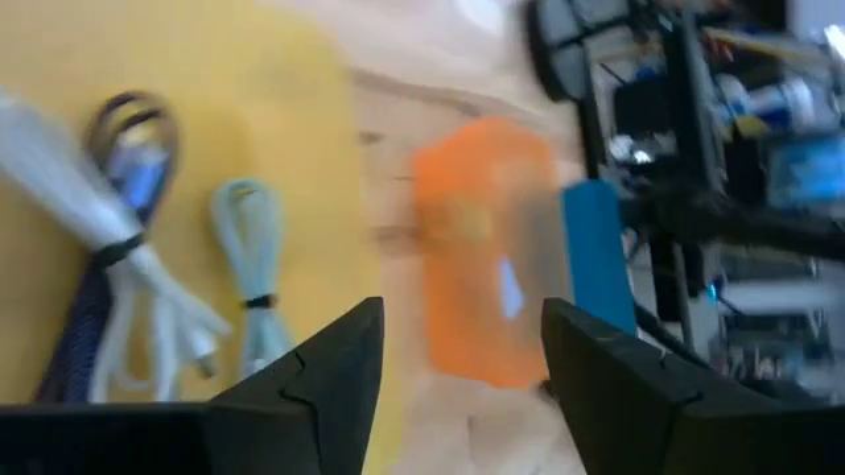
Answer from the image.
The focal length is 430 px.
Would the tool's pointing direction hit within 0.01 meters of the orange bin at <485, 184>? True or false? false
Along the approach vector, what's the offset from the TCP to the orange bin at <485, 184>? 0.183 meters
